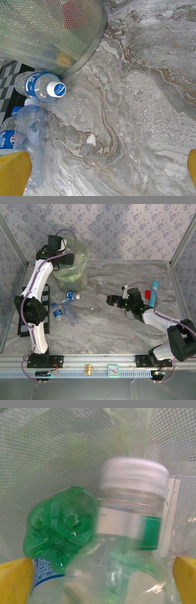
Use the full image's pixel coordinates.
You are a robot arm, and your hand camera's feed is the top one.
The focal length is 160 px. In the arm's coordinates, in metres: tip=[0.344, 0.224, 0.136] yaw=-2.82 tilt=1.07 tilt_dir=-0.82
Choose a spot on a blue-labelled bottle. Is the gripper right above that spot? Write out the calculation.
Blue-labelled bottle: pixel (42, 86)
Spot straight below the gripper: (173, 167)
Error right in the image ≈ -0.200 m
Error up in the image ≈ 0.153 m
Image right, in the arm's axes = (cos(yaw), sin(yaw)) = (cos(-2.82), sin(-2.82)) = (-0.949, -0.316)
Image up, in the arm's axes = (-sin(yaw), cos(yaw)) = (0.316, -0.949)
Move = error right × image right + error up × image up = -0.200 × (-0.949, -0.316) + 0.153 × (0.316, -0.949) = (0.238, -0.082) m
Target = tip + move = (0.344, 0.224) + (0.238, -0.082) = (0.582, 0.142) m
Length of the move = √(0.238² + (-0.082)²) = 0.252 m
Lined up (within 0.02 m)? 0.252 ≥ 0.02, so no
